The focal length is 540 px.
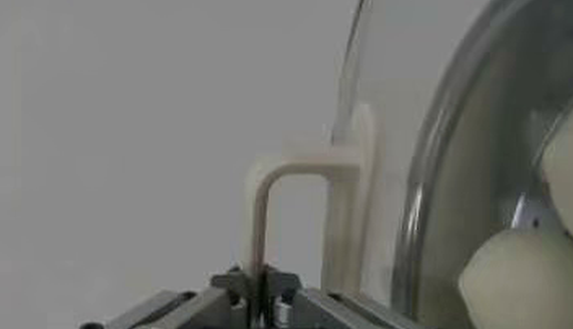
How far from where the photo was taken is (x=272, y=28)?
0.505 meters

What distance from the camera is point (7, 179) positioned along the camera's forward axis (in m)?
0.494

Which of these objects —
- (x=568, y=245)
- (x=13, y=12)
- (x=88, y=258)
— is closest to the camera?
(x=568, y=245)

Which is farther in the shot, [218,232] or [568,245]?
[218,232]

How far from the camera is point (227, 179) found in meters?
0.520

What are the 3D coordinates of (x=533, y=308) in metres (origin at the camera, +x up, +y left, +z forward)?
(-0.068, -0.116, 0.268)

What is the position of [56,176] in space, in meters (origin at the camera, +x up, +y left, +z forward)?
(-0.012, 0.224, 0.500)

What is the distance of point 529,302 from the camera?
268 millimetres

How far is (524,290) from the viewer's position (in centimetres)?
27.1

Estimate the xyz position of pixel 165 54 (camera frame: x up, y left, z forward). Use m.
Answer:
(0.104, 0.116, 0.496)

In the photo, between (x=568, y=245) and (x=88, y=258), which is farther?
(x=88, y=258)

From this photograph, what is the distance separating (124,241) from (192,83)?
6.65 inches

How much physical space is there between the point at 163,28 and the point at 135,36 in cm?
2.7

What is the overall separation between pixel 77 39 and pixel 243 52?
157 mm

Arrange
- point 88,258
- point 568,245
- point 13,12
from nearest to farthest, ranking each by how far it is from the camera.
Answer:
point 568,245 → point 13,12 → point 88,258

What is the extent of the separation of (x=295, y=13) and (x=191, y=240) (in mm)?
241

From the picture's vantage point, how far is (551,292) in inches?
10.39

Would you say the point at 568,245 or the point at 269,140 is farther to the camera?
the point at 269,140

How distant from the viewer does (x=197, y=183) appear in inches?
20.38

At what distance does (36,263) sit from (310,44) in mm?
342

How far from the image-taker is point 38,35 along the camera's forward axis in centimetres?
47.8

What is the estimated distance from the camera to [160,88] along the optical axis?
0.500 meters

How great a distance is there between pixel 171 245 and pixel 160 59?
7.13 inches
